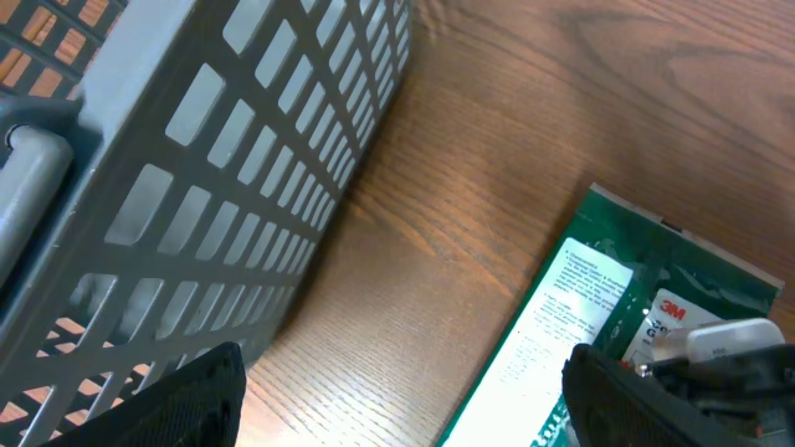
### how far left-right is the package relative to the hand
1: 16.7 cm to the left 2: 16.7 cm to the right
2

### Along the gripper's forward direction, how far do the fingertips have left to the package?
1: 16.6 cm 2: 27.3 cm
1

